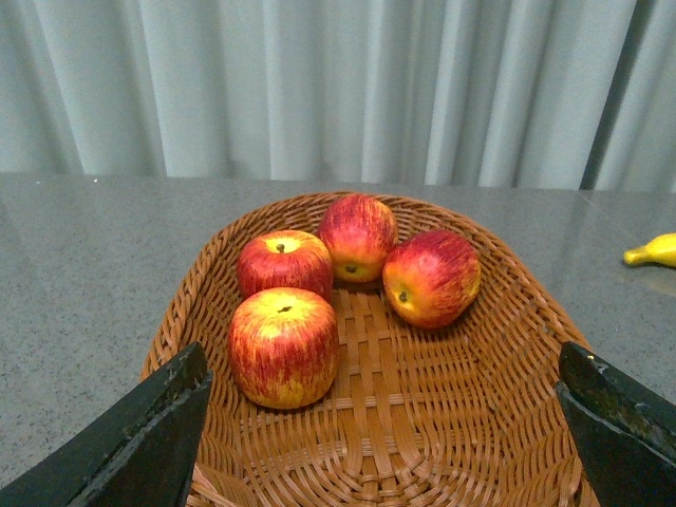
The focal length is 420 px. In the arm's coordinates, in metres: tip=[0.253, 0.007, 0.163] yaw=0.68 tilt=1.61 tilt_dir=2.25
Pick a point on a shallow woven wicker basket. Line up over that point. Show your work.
Shallow woven wicker basket: pixel (442, 417)
Spot straight below the gripper: below the picture
Error right in the picture ~ 0.058 m
Error up in the picture ~ 0.101 m
Picture right, in the arm's axes = (cos(yaw), sin(yaw)) = (cos(0.68), sin(0.68)) = (0.778, 0.629)
Picture up, in the arm's axes = (-sin(yaw), cos(yaw)) = (-0.629, 0.778)
Move = error right * picture right + error up * picture up = 0.058 * (0.778, 0.629) + 0.101 * (-0.629, 0.778) = (-0.018, 0.115) m
Target = tip + move = (0.253, 0.007) + (-0.018, 0.115) = (0.235, 0.122) m
Length of the move = sqrt((-0.018)**2 + 0.115**2) = 0.116 m
Lined up before the move (within 0.02 m)? 0.116 >= 0.02, so no
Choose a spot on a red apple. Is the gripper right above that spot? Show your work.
Red apple: pixel (282, 258)
Spot straight below the gripper: below the picture
Error right in the picture ~ -0.046 m
Error up in the picture ~ 0.184 m
Picture right, in the arm's axes = (cos(yaw), sin(yaw)) = (cos(0.68), sin(0.68)) = (0.778, 0.629)
Picture up, in the arm's axes = (-sin(yaw), cos(yaw)) = (-0.629, 0.778)
Move = error right * picture right + error up * picture up = -0.046 * (0.778, 0.629) + 0.184 * (-0.629, 0.778) = (-0.152, 0.114) m
Target = tip + move = (0.253, 0.007) + (-0.152, 0.114) = (0.101, 0.121) m
Length of the move = sqrt((-0.152)**2 + 0.114**2) = 0.190 m
Lined up (within 0.02 m)? 0.190 >= 0.02, so no
